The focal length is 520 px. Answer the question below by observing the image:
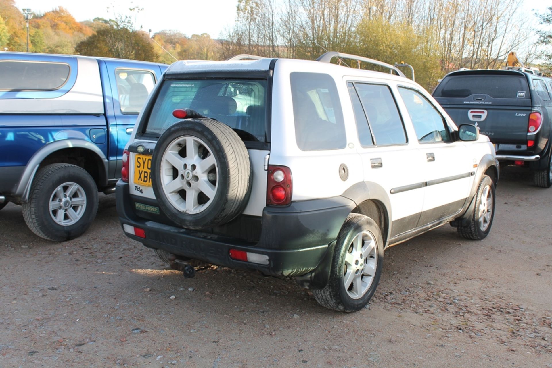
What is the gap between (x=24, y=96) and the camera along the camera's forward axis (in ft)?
17.0

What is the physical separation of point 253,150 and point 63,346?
172 cm

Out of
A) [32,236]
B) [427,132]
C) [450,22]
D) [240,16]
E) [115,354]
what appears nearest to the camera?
[115,354]

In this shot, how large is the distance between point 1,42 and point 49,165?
133ft

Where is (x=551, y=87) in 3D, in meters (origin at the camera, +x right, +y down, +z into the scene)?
(5.48, -1.91, 10.24)

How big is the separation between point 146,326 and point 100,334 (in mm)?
302

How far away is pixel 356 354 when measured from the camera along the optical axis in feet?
10.6

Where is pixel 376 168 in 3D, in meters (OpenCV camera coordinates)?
(0.76, -0.12, 3.89)

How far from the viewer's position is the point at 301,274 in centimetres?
343

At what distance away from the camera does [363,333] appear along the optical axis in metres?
3.53

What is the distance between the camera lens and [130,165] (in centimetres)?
402

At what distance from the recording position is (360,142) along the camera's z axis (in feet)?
12.6

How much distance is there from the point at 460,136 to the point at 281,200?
103 inches

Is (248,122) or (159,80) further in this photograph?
(159,80)

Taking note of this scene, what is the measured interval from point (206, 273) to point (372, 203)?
1616mm

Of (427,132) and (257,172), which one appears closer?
(257,172)

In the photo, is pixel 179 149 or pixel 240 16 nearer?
pixel 179 149

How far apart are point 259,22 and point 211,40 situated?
10785 millimetres

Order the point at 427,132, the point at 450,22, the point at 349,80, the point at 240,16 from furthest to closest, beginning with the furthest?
1. the point at 240,16
2. the point at 450,22
3. the point at 427,132
4. the point at 349,80

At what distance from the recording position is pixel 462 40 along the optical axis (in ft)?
84.1

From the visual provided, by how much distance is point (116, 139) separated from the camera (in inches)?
235

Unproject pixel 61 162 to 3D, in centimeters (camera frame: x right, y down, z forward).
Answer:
(-240, -24, 578)

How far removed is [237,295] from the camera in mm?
4133
